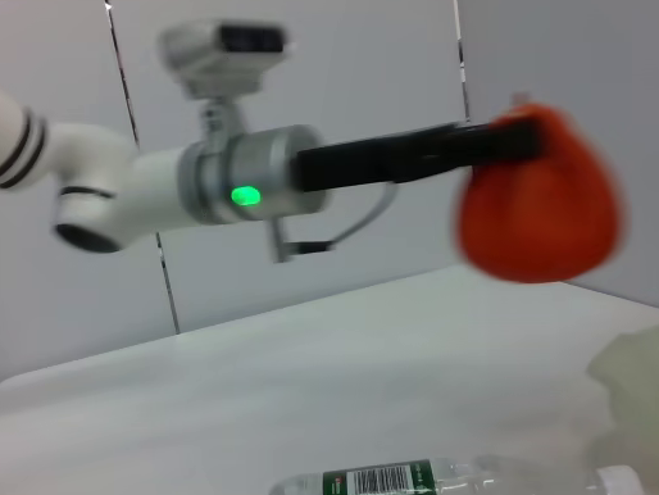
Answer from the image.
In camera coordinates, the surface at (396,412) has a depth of 58 centimetres.
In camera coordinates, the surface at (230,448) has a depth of 56 centimetres.
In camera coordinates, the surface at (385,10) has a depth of 89 centimetres.
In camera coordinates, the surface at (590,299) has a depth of 78 centimetres.
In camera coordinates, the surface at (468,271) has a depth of 96 centimetres.
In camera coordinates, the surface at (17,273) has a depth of 79 centimetres.
